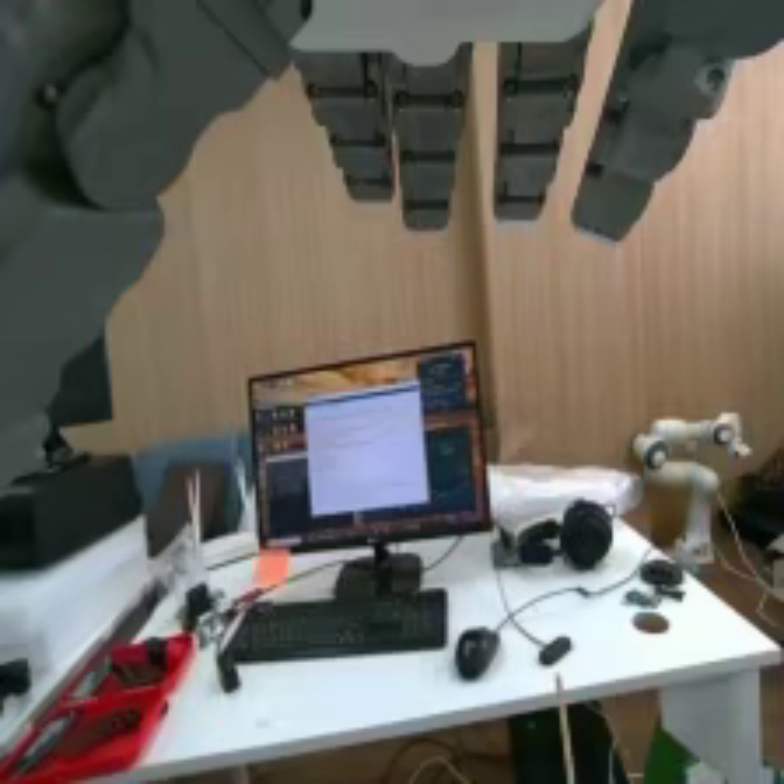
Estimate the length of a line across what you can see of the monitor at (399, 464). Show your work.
Actual span ≈ 52.5 cm
Edges: (255, 476), (485, 457)
Span in pixels = √((485 − 255)² + (476 − 457)²) = 231 px
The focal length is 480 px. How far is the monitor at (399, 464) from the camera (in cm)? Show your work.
Depth = focal length × actual span ÷ span in pixels = 480 × 52.5 ÷ 231 = 109.1 cm
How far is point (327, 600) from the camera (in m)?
1.029
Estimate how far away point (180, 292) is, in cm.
260.9
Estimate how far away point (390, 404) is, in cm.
108.1
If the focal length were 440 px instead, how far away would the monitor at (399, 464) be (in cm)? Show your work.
Depth = focal length × actual span ÷ span in pixels = 440 × 52.5 ÷ 231 = 100.0 cm
